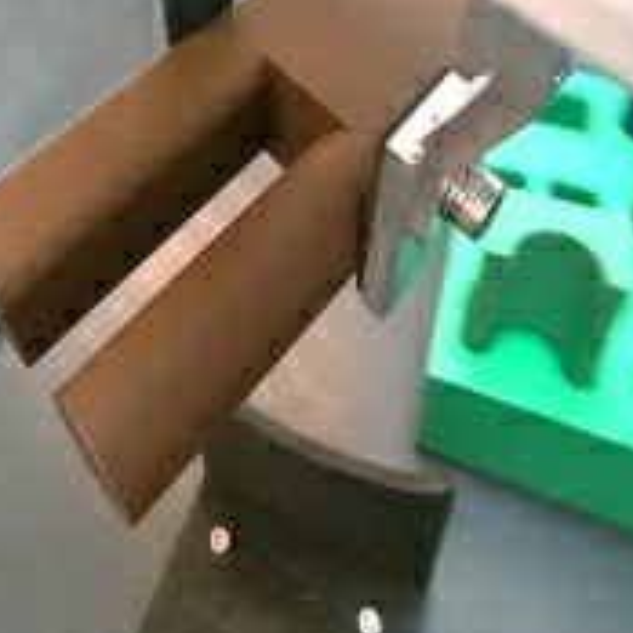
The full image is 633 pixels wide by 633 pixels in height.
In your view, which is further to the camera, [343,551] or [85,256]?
[343,551]

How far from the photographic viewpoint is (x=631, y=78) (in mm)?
66

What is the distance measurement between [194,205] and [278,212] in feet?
0.092

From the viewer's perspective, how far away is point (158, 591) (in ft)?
0.886

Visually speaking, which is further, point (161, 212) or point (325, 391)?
point (325, 391)

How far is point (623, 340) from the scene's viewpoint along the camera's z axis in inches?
11.59

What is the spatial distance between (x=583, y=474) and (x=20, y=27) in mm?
430

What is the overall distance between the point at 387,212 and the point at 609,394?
0.202m

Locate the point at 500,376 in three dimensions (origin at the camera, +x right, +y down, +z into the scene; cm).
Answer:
(8.7, 2.1, 28.3)

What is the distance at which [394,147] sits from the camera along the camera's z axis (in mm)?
113

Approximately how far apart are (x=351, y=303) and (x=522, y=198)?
0.129m

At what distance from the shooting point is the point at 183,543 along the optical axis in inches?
11.09

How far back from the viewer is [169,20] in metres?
0.141

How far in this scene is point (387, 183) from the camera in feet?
0.386

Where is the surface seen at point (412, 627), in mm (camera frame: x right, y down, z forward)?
(43, 105, 267)

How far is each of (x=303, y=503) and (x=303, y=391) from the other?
0.069 m

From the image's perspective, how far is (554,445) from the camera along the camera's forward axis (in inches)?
11.11

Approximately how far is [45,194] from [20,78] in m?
0.336

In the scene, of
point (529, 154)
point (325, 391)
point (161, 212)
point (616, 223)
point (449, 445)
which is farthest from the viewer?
point (529, 154)

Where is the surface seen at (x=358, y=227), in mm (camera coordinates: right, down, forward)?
(9, -15, 132)

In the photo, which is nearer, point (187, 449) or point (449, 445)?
point (187, 449)

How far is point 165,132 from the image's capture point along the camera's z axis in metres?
0.129

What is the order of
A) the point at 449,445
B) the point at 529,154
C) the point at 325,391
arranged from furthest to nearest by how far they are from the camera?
the point at 529,154
the point at 325,391
the point at 449,445
